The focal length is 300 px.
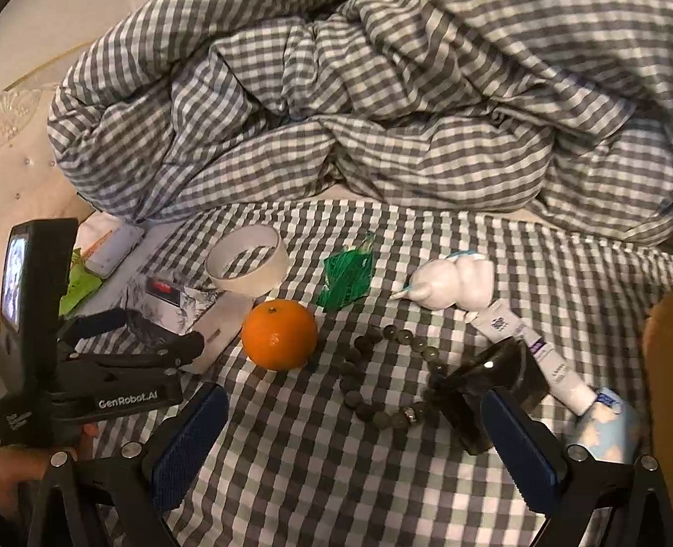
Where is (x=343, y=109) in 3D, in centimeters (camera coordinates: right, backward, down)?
(0.5, -32.5, -19.5)

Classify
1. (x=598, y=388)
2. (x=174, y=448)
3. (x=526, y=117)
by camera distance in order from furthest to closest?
1. (x=526, y=117)
2. (x=598, y=388)
3. (x=174, y=448)

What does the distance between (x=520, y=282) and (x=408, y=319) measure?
4.26 inches

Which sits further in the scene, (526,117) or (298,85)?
(298,85)

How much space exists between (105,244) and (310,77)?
0.38 metres

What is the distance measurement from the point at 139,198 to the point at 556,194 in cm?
52.5

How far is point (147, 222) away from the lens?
17.20 inches

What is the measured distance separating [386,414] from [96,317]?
24.1 centimetres

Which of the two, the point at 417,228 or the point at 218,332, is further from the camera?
the point at 417,228

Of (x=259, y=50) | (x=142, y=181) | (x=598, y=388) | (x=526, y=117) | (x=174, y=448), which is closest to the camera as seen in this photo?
(x=174, y=448)

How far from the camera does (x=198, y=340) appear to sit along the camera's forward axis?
196 millimetres

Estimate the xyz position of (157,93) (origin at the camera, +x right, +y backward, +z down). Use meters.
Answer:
(-0.236, -0.296, -0.238)

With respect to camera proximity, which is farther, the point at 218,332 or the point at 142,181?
the point at 142,181

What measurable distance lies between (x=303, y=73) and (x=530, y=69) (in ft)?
0.79

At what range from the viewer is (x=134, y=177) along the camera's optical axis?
32.6 centimetres

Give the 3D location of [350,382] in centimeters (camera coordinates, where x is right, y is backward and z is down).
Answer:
(0.9, -20.0, 7.4)

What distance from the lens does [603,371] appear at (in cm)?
16.0

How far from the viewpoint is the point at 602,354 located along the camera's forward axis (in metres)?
0.17

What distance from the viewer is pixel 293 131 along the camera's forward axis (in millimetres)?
328

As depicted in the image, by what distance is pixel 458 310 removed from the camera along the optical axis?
228mm

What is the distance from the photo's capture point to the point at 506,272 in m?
0.24

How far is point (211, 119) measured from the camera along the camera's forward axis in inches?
13.07

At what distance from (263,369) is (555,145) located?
362 mm
